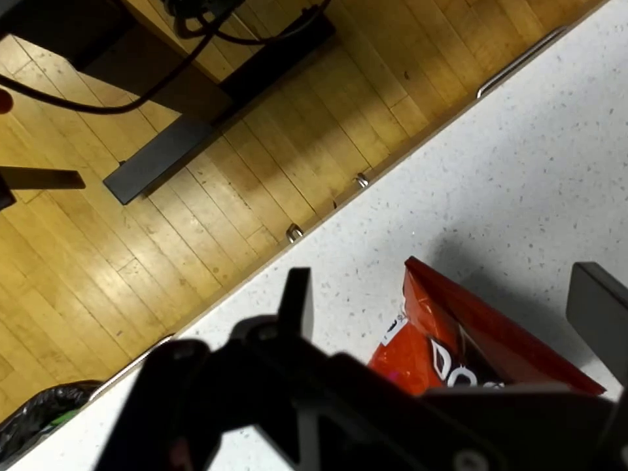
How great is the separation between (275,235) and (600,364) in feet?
3.012

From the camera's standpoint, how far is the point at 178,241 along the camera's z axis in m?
1.183

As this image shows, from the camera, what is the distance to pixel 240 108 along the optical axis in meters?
1.067

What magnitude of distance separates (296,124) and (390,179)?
90.4 cm

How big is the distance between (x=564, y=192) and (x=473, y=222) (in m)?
0.059

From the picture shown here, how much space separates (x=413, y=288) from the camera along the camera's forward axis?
26.9 cm

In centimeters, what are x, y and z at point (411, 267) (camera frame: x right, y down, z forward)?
(5.6, 1.8, 27.5)

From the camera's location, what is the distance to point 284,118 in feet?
3.768

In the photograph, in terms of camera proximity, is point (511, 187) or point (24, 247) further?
point (24, 247)

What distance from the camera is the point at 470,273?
0.955ft

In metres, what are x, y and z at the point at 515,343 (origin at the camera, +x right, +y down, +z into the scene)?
(0.113, 0.061, 0.261)

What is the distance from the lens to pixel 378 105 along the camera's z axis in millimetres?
1139

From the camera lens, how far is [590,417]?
0.086 m

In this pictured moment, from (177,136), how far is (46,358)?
25.62 inches

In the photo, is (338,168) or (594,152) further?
(338,168)

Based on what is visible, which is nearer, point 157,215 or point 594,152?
point 594,152

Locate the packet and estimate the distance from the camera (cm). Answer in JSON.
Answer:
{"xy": [416, 356], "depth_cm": 27.6}

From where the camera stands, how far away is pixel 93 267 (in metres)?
1.200
